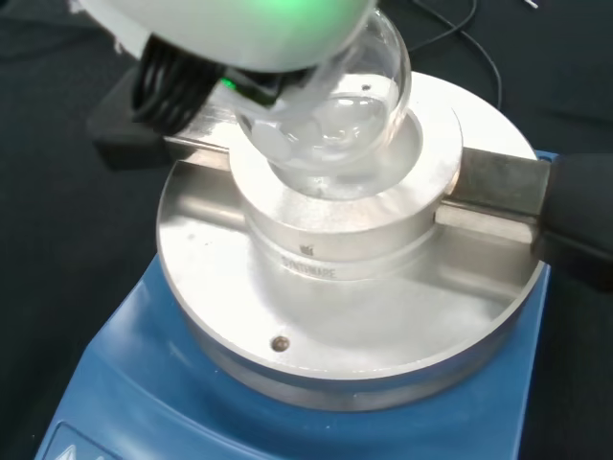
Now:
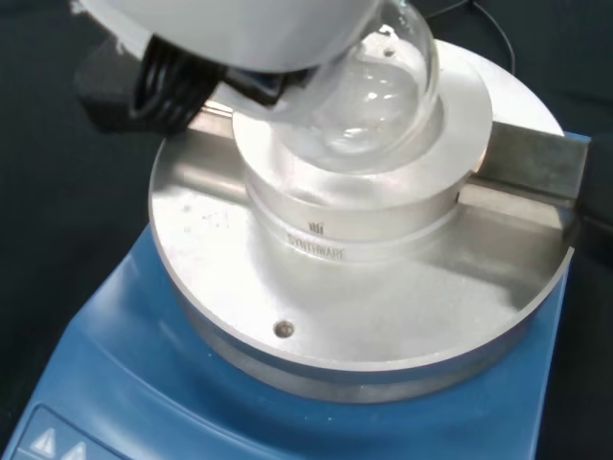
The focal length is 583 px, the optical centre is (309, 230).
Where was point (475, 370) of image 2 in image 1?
[460, 377]
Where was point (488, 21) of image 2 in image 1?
[475, 48]
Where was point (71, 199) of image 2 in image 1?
[86, 232]
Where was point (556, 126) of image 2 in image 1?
[527, 149]
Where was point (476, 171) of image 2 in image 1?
[449, 193]
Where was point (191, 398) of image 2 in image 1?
[199, 411]
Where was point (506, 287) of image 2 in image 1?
[482, 298]
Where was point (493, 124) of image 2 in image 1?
[463, 149]
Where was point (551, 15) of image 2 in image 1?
[535, 40]
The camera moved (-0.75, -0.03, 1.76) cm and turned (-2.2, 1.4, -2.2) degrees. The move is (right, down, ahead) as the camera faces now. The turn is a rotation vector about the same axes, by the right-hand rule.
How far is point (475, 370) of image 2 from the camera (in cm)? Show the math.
Match in image 1: (460, 377)
Lens distortion: small
Corrected for the turn = (460, 377) rotated by (2.2, -1.4, 2.2) degrees = (438, 358)
Disparity in x = 438 - 475 = -37 px
Pixels from centre = 438 - 309 = 129 px
Depth = (focal length * move right - pixels from centre * move ahead) / disparity = (583 * (-0.75) - 129 * 1.76) / (-37) = (-437.25 - 227.04) / (-37) = -664.29 / (-37) = 18.0 cm
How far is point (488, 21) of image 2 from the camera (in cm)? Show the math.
Match in image 1: (475, 48)
Lens distortion: small
Corrected for the turn = (475, 48) rotated by (2.2, -1.4, 2.2) degrees = (469, 31)
Disparity in x = 469 - 488 = -19 px
Pixels from centre = 469 - 309 = 160 px
Depth = (focal length * move right - pixels from centre * move ahead) / disparity = (583 * (-0.75) - 160 * 1.76) / (-19) = (-437.25 - 281.6) / (-19) = -718.85 / (-19) = 37.8 cm
